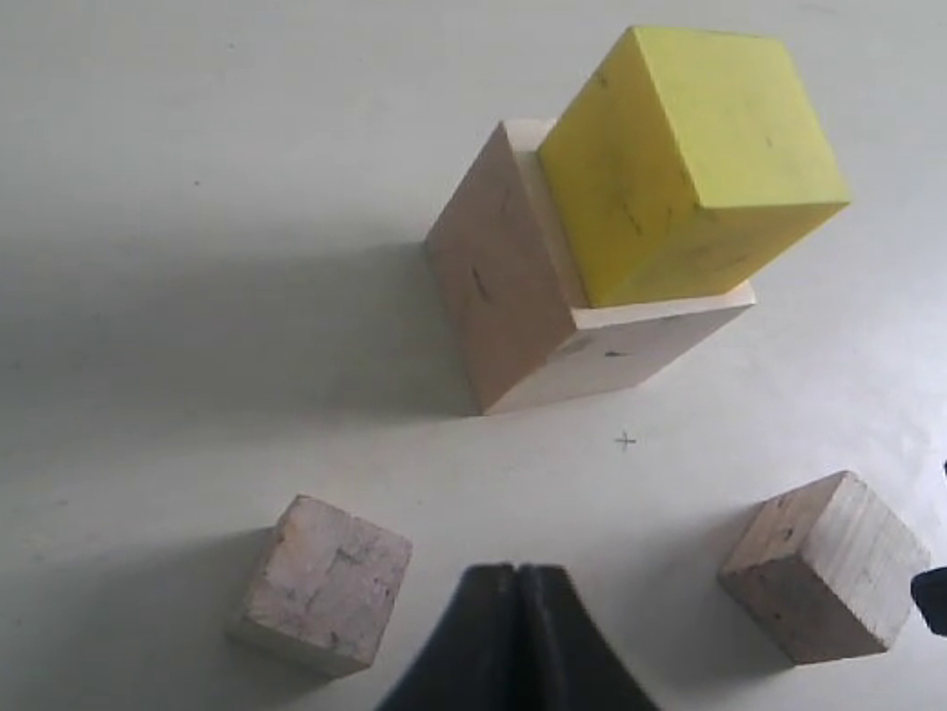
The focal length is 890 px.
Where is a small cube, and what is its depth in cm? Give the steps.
Position in the image: (322, 593)
Edges: (294, 660), (353, 517)
Size in the image = √((353 − 294)² + (660 − 517)²) = 155 px
Actual size ≈ 4.6 cm
Distance from the camera = focal length × actual size / size in the image = 890 × 4.6 / 155 = 26.4 cm
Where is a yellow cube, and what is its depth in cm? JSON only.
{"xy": [689, 166], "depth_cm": 24.1}
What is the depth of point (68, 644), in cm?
26.1
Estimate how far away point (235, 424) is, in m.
0.305
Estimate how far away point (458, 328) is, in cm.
35.2
